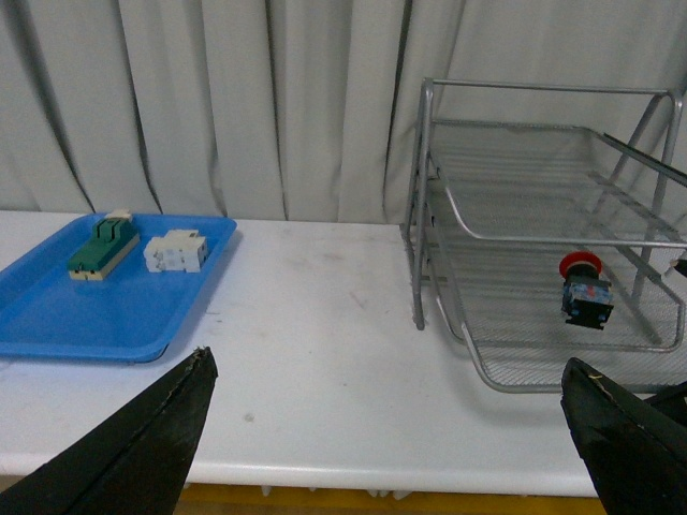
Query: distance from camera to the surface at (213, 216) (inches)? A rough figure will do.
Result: Roughly 29 in
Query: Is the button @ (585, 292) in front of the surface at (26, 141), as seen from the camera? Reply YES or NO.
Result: YES
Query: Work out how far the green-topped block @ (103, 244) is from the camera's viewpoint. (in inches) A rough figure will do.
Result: Roughly 25 in
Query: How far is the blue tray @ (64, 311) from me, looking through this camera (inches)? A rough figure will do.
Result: Roughly 21 in
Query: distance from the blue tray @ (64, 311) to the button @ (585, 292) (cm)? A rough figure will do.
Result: Roughly 59 cm
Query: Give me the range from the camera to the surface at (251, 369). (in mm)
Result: Roughly 454 mm
